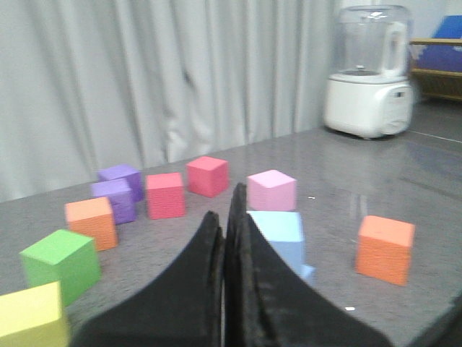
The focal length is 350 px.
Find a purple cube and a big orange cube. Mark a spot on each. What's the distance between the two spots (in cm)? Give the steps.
Purple cube: at (118, 191), depth ≈ 59.9 cm
Big orange cube: at (385, 238), depth ≈ 45.6 cm
Difference across the image ≈ 39.1 cm
Depth difference = 59.9 - 45.6 = 14.3 cm
Total distance = sqrt(difference across the image^2 + depth difference^2) = sqrt(39.1^2 + 14.3^2) = 41.6 cm
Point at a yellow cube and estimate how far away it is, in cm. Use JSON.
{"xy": [32, 314], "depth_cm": 34.2}
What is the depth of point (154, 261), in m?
0.516
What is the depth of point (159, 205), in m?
0.619
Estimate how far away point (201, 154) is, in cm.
94.6
